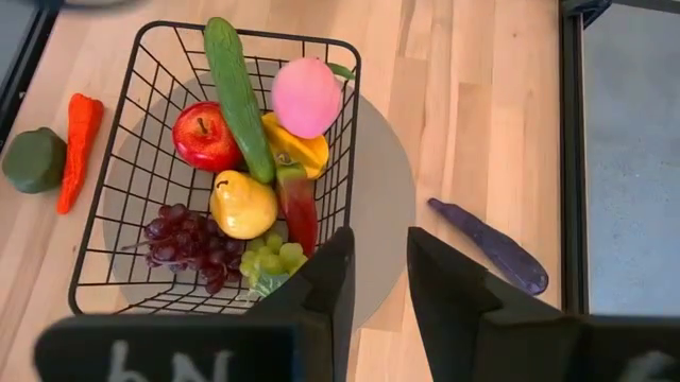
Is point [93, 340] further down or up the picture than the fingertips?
Down.

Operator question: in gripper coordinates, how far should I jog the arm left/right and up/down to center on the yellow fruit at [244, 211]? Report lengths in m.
Left 0.109 m, then down 0.092 m.

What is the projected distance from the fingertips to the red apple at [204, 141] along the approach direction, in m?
0.267 m.

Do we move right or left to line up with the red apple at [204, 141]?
Left.

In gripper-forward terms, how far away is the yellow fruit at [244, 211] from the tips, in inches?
9.1 in.

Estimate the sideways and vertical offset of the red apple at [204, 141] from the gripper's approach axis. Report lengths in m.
Left 0.156 m, then down 0.025 m.

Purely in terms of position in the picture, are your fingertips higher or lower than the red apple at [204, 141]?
Lower.

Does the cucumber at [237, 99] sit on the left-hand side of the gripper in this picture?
Yes.

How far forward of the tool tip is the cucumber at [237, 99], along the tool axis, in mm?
252 mm.

